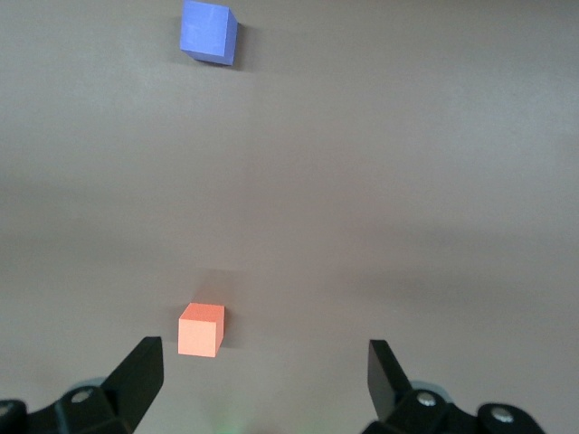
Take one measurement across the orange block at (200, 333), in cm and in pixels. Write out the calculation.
Real size: about 8.1 cm
Opposite edges: (198, 355), (203, 304)
Size in the image = sqrt((203 - 198)^2 + (355 - 304)^2) = 51 px
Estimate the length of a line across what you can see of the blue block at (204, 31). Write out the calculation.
Real size: about 7.3 cm
Opposite edges: (181, 29), (236, 36)
Size in the image = sqrt((236 - 181)^2 + (36 - 29)^2) = 55 px
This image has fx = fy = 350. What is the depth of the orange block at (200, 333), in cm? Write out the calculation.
Depth = focal length * real size / size in the image = 350 * 8.1 / 51 = 55.6 cm
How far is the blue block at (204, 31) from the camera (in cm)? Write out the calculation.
Depth = focal length * real size / size in the image = 350 * 7.3 / 55 = 46.5 cm
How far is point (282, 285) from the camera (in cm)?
59.0
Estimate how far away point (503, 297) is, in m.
0.58
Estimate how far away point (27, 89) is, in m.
0.53
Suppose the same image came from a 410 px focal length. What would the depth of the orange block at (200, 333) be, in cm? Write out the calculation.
Depth = focal length * real size / size in the image = 410 * 8.1 / 51 = 65.1 cm
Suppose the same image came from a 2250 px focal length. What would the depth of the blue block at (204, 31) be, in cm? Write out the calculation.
Depth = focal length * real size / size in the image = 2250 * 7.3 / 55 = 298.6 cm
